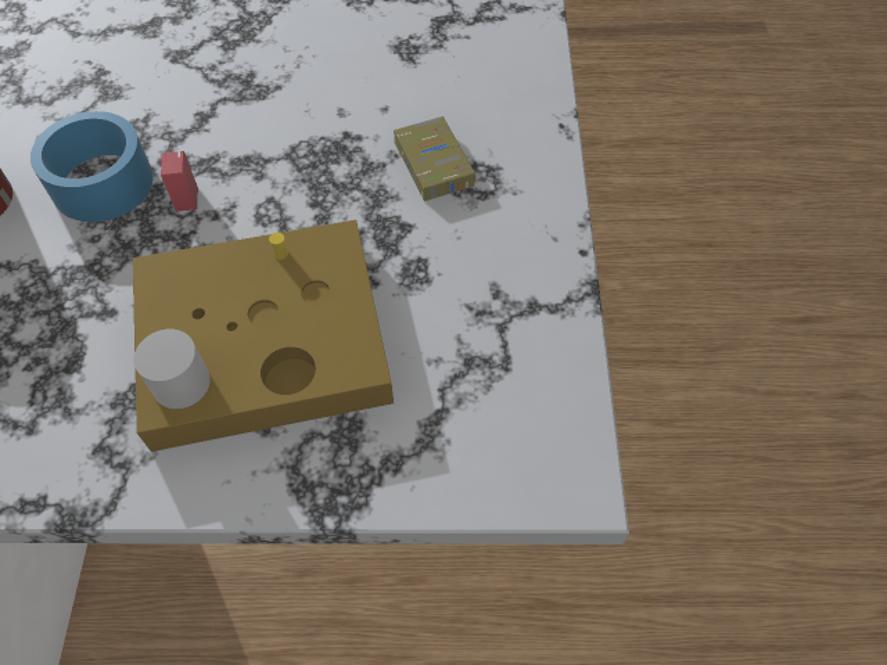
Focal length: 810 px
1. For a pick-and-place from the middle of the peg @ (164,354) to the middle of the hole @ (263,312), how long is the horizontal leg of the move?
86 mm
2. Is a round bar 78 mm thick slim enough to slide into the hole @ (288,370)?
no
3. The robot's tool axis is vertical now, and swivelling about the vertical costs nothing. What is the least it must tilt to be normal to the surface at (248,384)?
0°
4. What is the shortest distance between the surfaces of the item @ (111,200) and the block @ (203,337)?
85 mm
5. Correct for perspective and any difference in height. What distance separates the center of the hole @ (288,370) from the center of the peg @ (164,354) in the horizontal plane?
82 mm
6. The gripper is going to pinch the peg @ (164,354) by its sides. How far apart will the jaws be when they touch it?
44 mm
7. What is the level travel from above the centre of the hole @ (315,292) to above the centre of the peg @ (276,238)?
52 mm
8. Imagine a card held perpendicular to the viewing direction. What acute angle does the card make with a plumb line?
58°
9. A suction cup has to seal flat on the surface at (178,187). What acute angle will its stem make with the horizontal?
0°
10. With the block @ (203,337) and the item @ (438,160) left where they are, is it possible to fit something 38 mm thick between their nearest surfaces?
yes
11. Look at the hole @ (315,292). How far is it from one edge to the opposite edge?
24 mm
